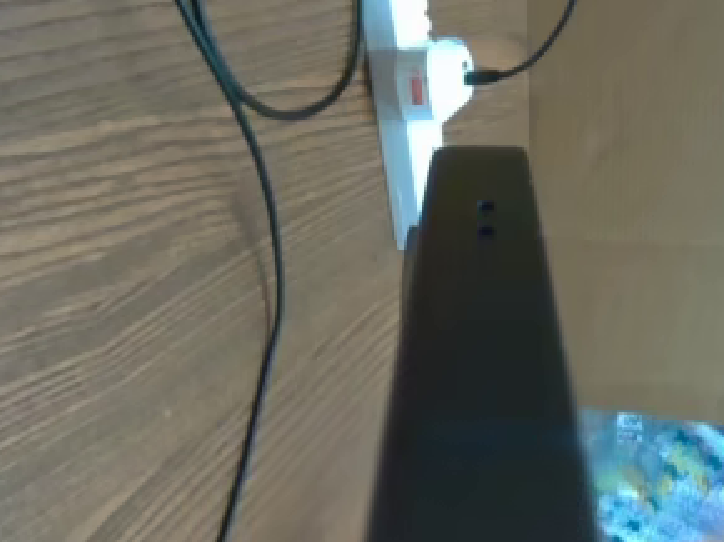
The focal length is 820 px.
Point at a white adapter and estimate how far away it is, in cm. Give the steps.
Pixel: (420, 66)
Endpoints: (374, 103), (470, 89)
Apparent size = sqrt((470 - 374)^2 + (103 - 89)^2) = 97 px
True size: about 6.7 cm
Distance from the camera = focal length * true size / apparent size = 820 * 6.7 / 97 = 56.6 cm
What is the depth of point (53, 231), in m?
0.33
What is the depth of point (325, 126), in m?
0.51
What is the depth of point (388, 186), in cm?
59.9
